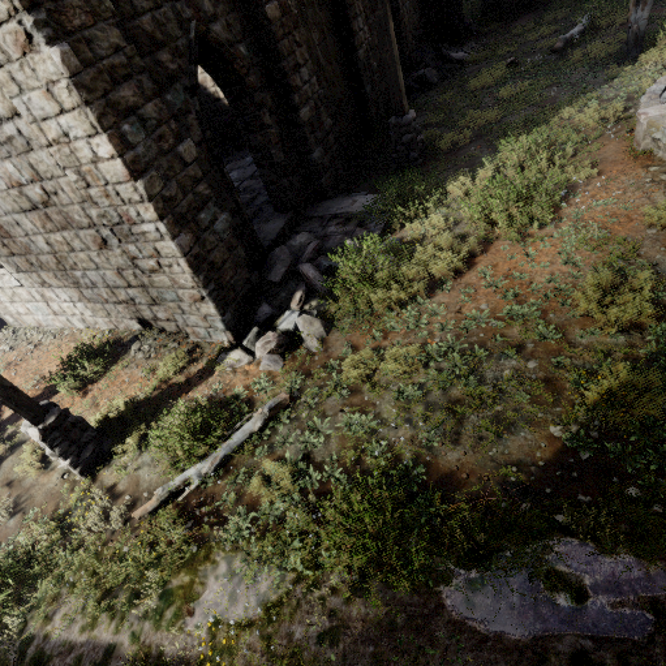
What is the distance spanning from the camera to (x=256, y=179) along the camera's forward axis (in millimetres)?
13032

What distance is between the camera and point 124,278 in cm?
822

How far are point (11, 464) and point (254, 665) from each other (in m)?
6.55

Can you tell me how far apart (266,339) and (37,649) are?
499 cm

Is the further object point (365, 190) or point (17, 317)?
point (17, 317)

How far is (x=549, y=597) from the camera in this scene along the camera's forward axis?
12.4 feet

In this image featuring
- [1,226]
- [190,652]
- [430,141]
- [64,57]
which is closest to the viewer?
[190,652]

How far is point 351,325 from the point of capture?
720cm

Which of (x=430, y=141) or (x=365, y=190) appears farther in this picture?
(x=430, y=141)

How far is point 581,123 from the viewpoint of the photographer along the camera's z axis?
30.8 ft

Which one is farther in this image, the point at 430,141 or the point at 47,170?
the point at 430,141

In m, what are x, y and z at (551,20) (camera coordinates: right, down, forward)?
(8.60, -12.34, 16.85)

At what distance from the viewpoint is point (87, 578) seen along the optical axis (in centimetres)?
545

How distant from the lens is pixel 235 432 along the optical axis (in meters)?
6.38

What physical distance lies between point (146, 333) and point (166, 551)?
5212mm

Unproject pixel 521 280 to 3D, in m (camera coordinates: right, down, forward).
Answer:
(2.91, -0.81, 6.60)

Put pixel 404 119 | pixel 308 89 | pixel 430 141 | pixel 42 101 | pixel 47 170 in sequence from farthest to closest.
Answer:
pixel 430 141
pixel 404 119
pixel 308 89
pixel 47 170
pixel 42 101

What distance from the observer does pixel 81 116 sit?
519cm

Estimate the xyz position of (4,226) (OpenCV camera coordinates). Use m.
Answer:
(-6.85, -2.23, 8.38)

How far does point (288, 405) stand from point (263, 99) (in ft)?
21.8

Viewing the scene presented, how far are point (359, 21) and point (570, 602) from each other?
14111 millimetres

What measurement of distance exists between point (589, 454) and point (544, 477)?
1.71 ft

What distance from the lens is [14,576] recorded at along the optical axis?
567 cm
